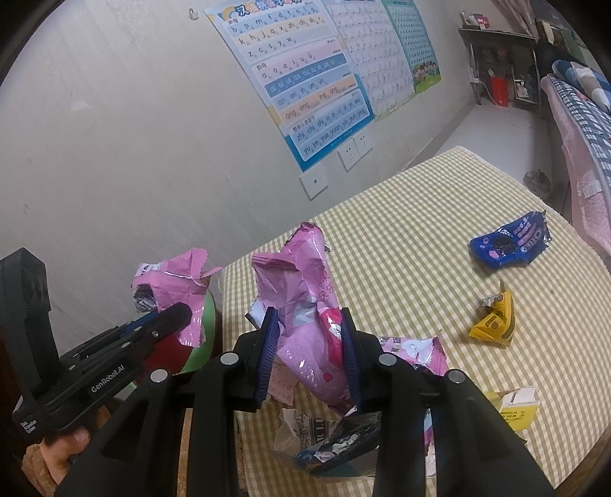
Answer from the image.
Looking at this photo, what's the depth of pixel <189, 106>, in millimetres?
Somewhere near 416 millimetres.
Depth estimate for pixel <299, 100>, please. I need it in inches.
Maybe 22.5 inches.
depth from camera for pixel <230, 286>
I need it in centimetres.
About 39.3 centimetres from the camera.
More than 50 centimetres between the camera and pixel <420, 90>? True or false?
True
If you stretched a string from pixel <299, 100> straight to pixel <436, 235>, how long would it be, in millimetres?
Best guess: 551 millimetres.
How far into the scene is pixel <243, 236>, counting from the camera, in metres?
Pixel <243, 236> sits about 0.652 metres away.
